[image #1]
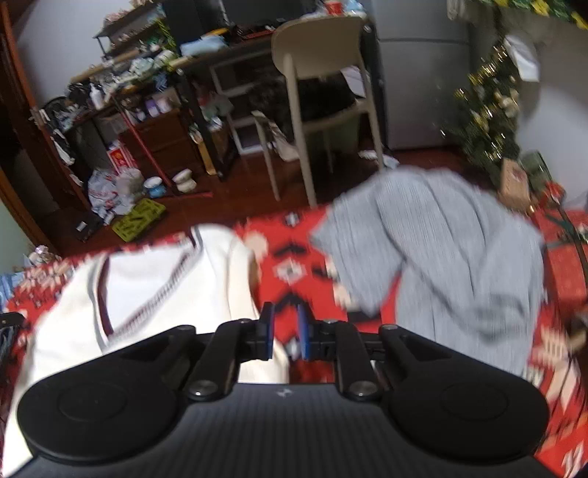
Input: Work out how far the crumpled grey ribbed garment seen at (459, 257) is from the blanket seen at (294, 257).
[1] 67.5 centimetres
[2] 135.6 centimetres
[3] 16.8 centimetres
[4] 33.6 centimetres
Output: [3]
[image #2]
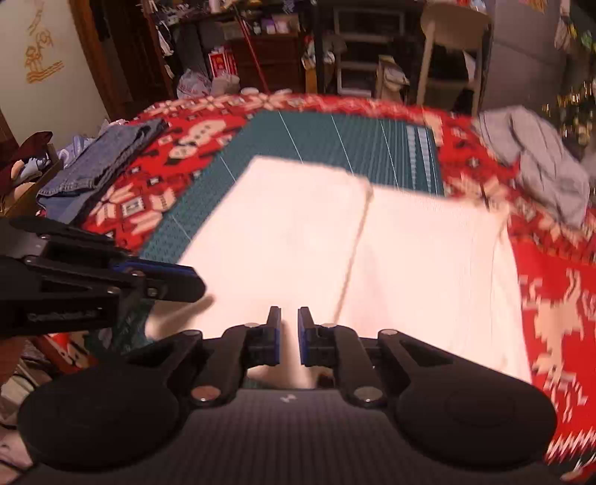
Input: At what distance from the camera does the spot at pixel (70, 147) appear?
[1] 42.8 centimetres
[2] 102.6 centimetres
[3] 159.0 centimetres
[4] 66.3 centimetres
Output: [2]
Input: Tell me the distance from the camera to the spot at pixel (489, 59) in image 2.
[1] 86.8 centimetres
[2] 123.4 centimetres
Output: [1]
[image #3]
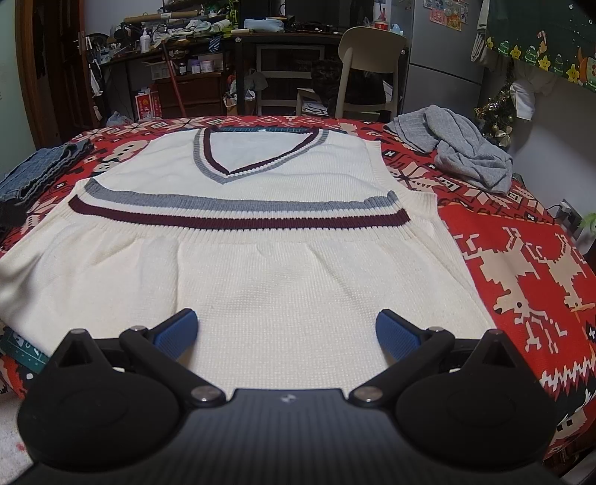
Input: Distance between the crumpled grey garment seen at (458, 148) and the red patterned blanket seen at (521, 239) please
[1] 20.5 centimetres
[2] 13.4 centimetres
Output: [1]
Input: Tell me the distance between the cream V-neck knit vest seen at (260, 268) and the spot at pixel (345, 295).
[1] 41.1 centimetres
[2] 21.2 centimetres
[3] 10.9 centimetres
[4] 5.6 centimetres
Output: [4]
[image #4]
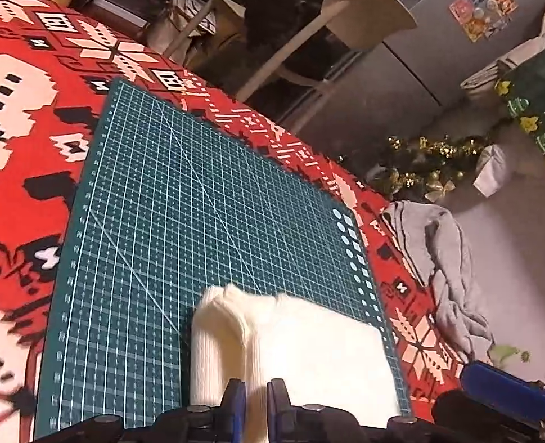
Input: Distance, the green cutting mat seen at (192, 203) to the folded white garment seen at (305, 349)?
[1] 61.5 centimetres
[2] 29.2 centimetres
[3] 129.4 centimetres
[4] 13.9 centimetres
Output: [4]
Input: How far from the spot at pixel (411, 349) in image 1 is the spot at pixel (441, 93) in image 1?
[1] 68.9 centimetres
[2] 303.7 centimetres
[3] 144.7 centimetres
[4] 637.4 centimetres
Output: [3]
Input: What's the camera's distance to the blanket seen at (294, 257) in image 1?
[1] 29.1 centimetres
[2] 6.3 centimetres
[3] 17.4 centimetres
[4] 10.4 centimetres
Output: [1]
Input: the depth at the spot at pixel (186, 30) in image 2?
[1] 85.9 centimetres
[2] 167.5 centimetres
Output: [2]
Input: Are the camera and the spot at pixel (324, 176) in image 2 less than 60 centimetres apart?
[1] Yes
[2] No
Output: [1]
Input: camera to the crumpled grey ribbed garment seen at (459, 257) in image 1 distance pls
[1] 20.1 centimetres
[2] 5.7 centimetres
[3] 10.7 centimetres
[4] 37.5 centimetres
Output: [1]
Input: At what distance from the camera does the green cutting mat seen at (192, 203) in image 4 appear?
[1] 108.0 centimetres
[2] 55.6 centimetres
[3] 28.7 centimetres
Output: [3]
